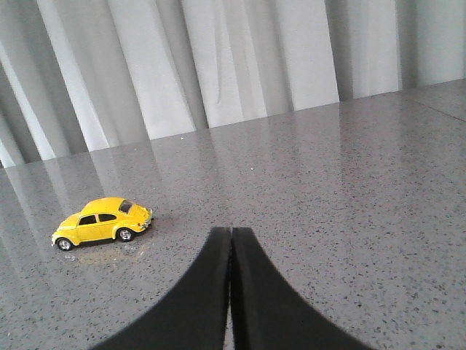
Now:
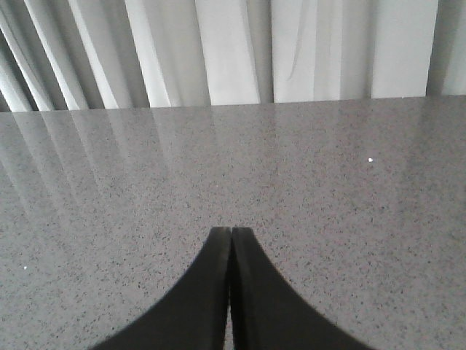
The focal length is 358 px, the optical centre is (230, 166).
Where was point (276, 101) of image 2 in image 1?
[211, 126]
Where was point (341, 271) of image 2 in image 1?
[273, 218]
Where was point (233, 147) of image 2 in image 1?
[169, 160]
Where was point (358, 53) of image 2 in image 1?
[274, 73]
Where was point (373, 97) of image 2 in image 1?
[295, 109]
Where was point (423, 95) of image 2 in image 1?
[338, 101]
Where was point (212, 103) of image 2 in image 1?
[151, 138]
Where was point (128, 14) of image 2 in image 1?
[58, 62]
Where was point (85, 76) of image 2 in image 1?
[19, 129]
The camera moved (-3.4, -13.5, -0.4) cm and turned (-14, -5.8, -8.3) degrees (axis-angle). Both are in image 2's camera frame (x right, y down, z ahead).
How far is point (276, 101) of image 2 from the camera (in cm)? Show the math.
Same point in image 1: (211, 126)
Lens distortion: small
Without the rotation = (211, 126) rotated by (14, 5.8, 8.3) degrees = (260, 33)
Shift in y = 33 - 101 = -68 px
Pixels from centre = 33 - 166 = -133 px
Depth = (focal length × move down - pixels from centre × move ahead) / shift = (358 × (-13.5) - (-133) × (-0.4)) / (-68) = (-4833 - 53.2) / (-68) = -4886.2 / (-68) = 71.9 cm
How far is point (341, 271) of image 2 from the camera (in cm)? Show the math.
Same point in image 1: (273, 218)
Lens distortion: small
Without the rotation = (273, 218) rotated by (14, 5.8, 8.3) degrees = (308, 139)
Shift in y = 139 - 271 = -132 px
Pixels from centre = 139 - 166 = -27 px
Depth = (focal length × move down - pixels from centre × move ahead) / shift = (358 × (-13.5) - (-27) × (-0.4)) / (-132) = (-4833 - 10.8) / (-132) = -4843.8 / (-132) = 36.7 cm
